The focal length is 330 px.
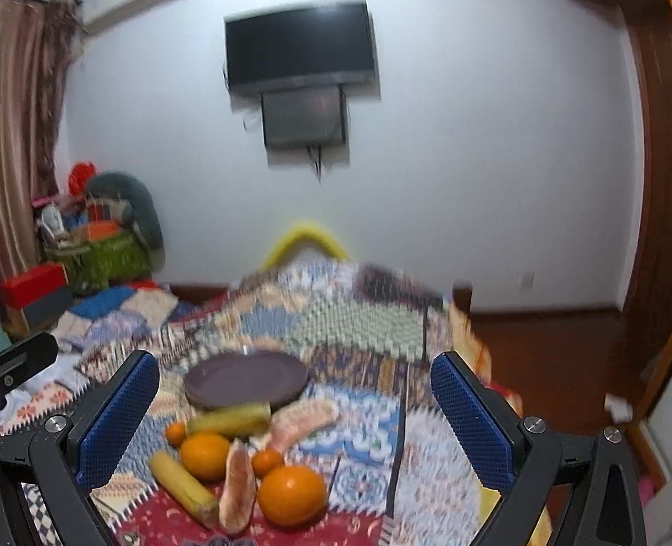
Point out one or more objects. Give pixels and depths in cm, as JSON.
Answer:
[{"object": "large orange", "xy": [292, 494], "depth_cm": 23.5}, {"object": "pale pink wedge", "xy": [238, 488], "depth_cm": 25.6}, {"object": "dark plate", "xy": [246, 380], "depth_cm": 47.2}, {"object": "greenish long fruit", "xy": [229, 420], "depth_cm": 34.8}]

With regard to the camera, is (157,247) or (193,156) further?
(157,247)

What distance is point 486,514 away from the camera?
245 millimetres

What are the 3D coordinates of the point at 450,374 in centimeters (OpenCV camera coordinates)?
(3.9, 3.4, 10.2)

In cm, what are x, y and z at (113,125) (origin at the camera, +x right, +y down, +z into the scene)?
(-132.5, -90.6, 149.6)

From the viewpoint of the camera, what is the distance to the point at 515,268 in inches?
63.40

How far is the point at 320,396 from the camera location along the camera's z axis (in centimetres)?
43.6

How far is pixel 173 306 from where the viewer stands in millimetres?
1082

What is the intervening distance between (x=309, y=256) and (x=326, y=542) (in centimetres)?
149.5

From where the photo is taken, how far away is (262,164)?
5.052 feet

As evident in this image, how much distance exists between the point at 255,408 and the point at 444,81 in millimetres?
1566

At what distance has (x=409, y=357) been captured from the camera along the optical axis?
1.800 feet

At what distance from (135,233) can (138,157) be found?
455mm

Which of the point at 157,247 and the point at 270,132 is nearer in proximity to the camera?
the point at 270,132

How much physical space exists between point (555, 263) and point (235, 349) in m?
1.792

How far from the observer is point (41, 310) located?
0.831m

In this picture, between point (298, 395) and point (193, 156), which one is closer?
point (298, 395)

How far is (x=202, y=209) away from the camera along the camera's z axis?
1646 millimetres
